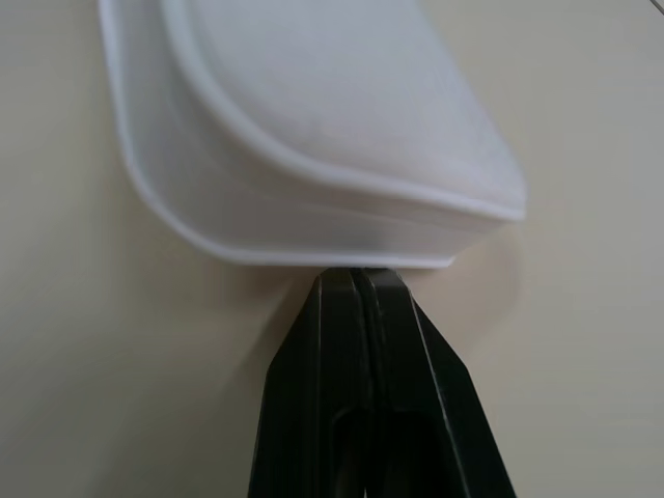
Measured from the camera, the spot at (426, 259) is 9.4 centimeters away.
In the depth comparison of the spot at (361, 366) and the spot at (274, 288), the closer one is the spot at (361, 366).
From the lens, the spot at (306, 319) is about 6.8 centimeters away.
